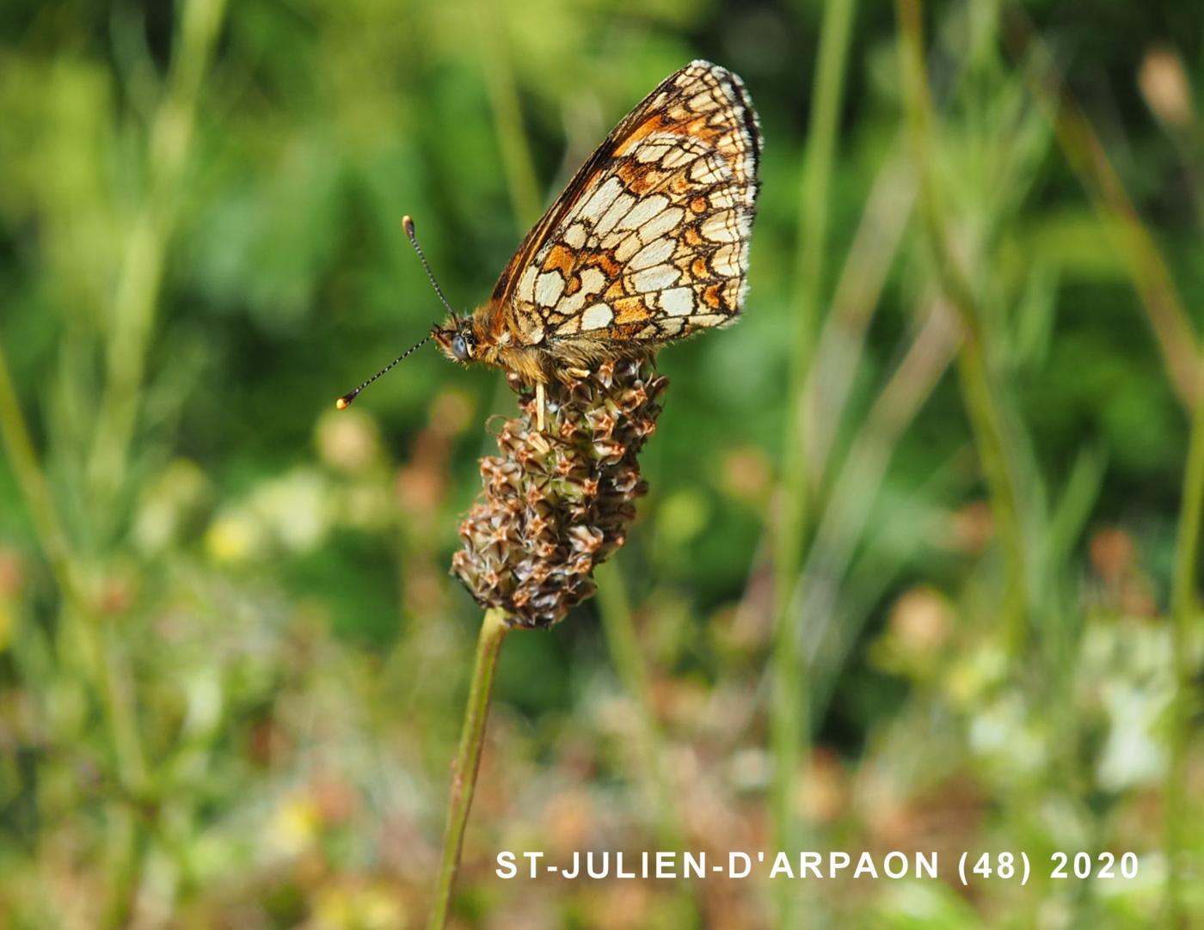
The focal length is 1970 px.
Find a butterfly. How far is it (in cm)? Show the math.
Pixel: (629, 241)
Edges: (340, 403), (755, 111)
Apparent size = sqrt((755 - 340)**2 + (403 - 111)**2) = 507 px
Physical size ~ 3.2 cm
Depth = focal length * physical size / apparent size = 1970 * 3.2 / 507 = 12.4 cm
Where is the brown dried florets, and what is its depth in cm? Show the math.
Pixel: (560, 493)
Edges: (497, 607), (632, 361)
Apparent size = sqrt((632 - 497)**2 + (607 - 361)**2) = 281 px
Physical size ~ 1.6 cm
Depth = focal length * physical size / apparent size = 1970 * 1.6 / 281 = 11.2 cm
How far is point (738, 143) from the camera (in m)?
0.12
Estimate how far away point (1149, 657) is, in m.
0.15
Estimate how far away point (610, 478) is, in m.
0.11
